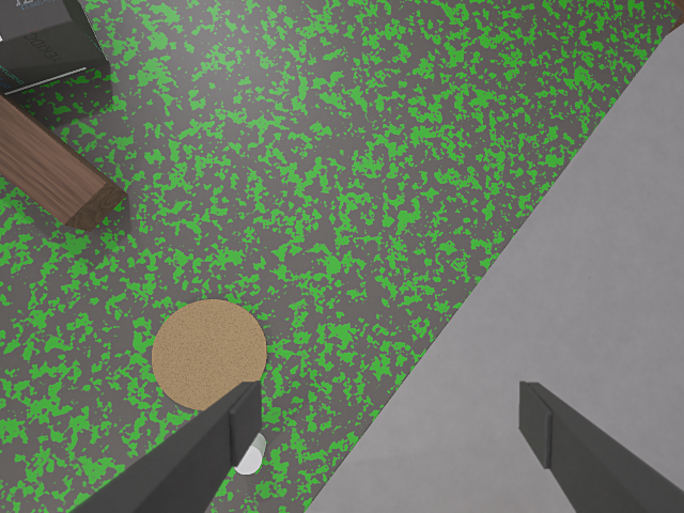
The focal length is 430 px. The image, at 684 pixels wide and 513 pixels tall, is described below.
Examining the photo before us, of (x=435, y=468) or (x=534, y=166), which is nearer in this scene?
(x=534, y=166)

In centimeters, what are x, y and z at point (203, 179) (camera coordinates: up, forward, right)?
(7.3, 42.4, -13.0)

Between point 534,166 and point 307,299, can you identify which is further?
point 534,166

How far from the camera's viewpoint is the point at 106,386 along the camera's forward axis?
1.323ft

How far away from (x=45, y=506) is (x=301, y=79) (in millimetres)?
444

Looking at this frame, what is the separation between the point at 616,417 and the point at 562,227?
2.040ft

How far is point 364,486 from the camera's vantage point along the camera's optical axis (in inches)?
47.72

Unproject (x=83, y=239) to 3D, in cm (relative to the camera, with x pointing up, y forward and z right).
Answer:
(1.5, 41.2, -22.9)

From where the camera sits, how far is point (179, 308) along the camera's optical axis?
16.26 inches

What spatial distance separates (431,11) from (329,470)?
480 mm

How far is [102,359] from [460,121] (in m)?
0.412

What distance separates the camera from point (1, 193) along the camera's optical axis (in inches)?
16.15

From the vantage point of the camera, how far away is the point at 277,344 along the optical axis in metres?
0.417

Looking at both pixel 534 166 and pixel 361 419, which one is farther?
pixel 534 166

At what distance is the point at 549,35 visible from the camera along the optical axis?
0.465 m

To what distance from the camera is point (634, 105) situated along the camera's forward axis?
1.374 meters

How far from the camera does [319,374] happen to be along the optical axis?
417mm
